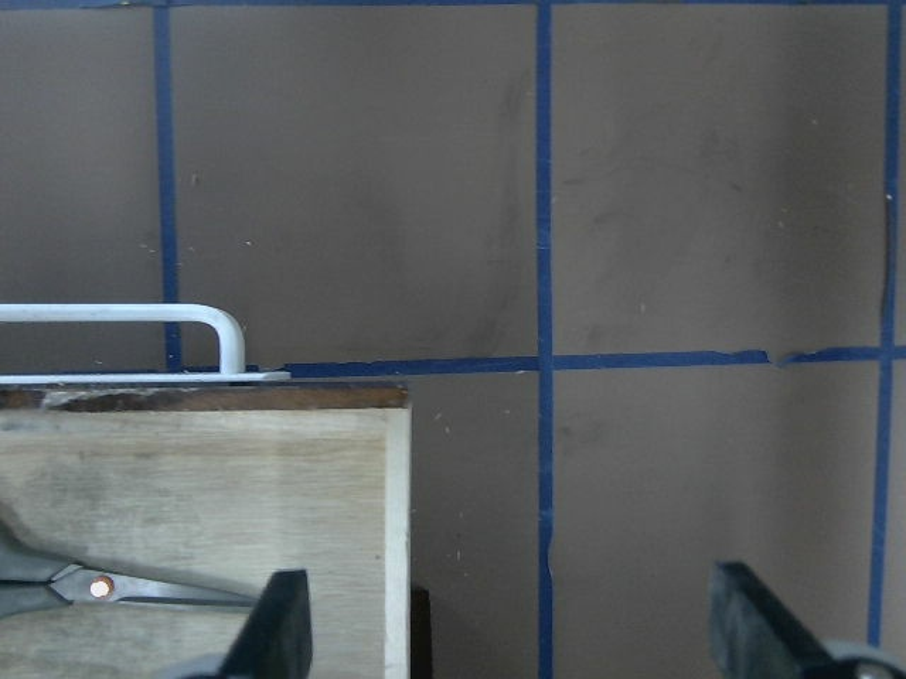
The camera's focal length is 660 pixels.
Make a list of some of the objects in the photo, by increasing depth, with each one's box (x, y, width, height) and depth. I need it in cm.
1. gray scissors: [0, 523, 256, 95]; 30.9 cm
2. wooden drawer: [0, 385, 409, 294]; 31.8 cm

